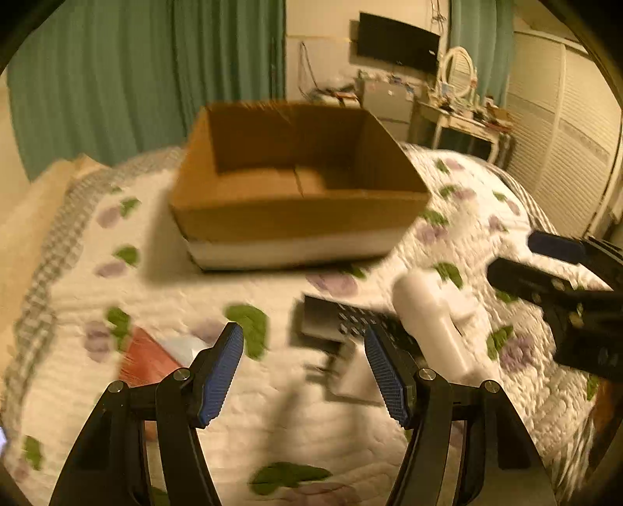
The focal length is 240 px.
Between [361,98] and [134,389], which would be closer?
[134,389]

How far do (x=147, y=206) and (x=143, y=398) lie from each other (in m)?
0.301

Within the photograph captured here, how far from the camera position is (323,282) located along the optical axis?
22.1 centimetres

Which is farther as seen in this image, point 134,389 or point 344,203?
point 344,203

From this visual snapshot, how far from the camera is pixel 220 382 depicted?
0.082 metres

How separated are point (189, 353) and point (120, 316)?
96 mm

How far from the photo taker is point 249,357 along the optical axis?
0.542 feet

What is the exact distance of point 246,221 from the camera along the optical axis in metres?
0.168

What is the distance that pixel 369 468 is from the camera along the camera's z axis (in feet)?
0.386

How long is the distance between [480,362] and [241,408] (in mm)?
211

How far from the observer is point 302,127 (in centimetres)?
28.9

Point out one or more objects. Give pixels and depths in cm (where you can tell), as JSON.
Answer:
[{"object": "red card case", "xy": [148, 358], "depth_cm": 14.0}, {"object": "white charger block", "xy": [351, 378], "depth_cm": 14.4}, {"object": "black remote", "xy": [343, 323], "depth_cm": 17.8}, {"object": "white cylinder bottle", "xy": [432, 323], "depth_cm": 16.0}, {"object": "brown cardboard box", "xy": [300, 195]}]

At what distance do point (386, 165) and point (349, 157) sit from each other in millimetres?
101

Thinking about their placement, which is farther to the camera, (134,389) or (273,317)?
(273,317)

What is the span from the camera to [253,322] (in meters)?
0.180

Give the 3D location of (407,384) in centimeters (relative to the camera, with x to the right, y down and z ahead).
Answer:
(3.6, 4.0, 6.9)

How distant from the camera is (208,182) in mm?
262

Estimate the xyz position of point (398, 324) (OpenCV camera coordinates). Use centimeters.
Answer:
(8.2, 4.9, 19.0)
